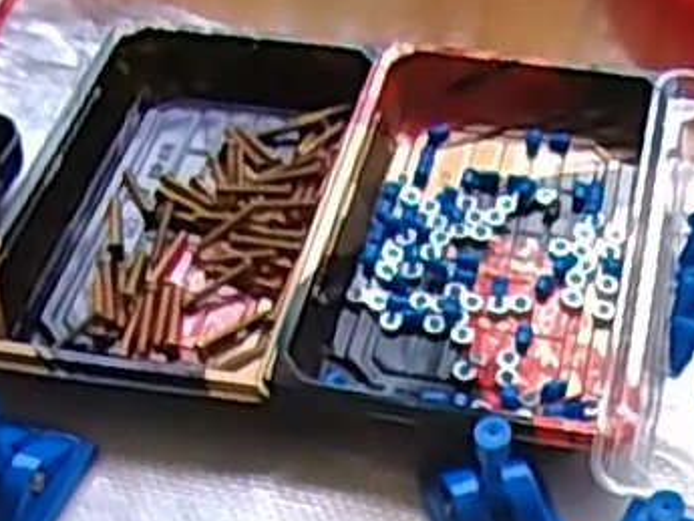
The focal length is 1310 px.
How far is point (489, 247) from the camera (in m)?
0.42
